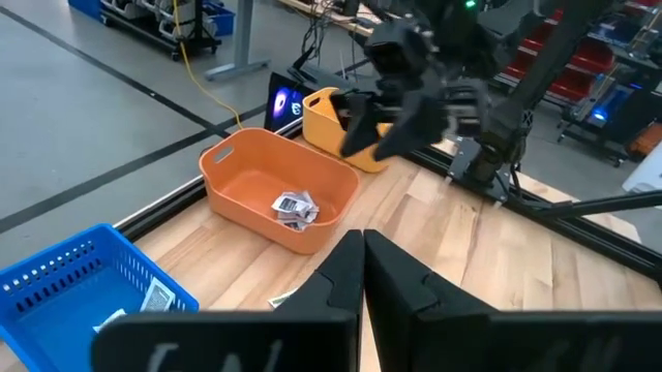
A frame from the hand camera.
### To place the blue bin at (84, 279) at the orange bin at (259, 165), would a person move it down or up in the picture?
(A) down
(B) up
(B)

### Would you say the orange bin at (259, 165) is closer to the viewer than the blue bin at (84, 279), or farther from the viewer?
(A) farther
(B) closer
(A)

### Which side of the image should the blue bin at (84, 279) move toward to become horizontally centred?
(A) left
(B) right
(B)

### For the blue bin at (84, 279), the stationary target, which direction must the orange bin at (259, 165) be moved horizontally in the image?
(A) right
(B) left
(B)

